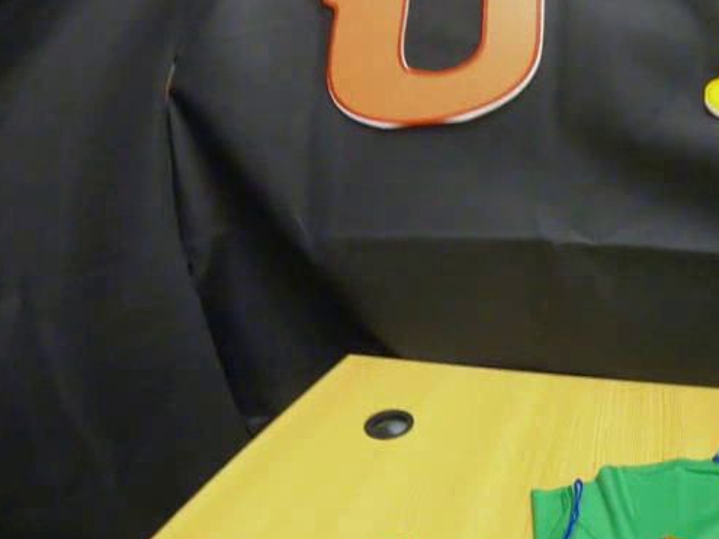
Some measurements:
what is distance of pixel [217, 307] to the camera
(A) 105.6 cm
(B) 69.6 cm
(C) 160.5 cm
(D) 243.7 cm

(B) 69.6 cm

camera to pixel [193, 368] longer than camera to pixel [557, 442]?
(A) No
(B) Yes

(B) Yes

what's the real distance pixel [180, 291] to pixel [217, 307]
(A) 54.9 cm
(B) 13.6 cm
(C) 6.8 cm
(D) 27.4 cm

(C) 6.8 cm

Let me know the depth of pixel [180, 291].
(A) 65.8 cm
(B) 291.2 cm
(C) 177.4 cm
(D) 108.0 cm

(A) 65.8 cm

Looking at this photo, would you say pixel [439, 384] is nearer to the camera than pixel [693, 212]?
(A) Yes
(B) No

(B) No

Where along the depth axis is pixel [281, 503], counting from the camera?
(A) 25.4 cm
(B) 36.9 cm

(B) 36.9 cm

